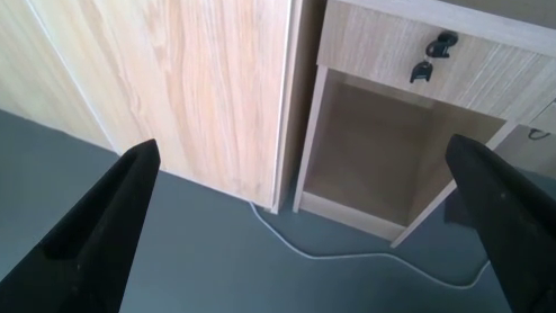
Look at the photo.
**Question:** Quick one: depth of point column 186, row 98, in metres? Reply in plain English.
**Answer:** Along the camera's viewing axis, point column 186, row 98 is 0.644 metres out.

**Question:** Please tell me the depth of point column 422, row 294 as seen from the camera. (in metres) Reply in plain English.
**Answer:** Point column 422, row 294 lies at roughly 0.907 metres from the camera.

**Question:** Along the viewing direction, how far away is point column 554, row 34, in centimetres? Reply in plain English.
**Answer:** The range from the camera to point column 554, row 34 is 36.2 centimetres.

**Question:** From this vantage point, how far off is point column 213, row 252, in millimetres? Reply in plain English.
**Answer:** Seen from the camera, point column 213, row 252 lies at a depth of 925 millimetres.

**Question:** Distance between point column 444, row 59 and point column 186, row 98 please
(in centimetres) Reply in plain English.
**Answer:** Point column 444, row 59 and point column 186, row 98 are 41.1 centimetres apart.

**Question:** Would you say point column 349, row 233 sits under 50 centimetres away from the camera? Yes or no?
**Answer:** No

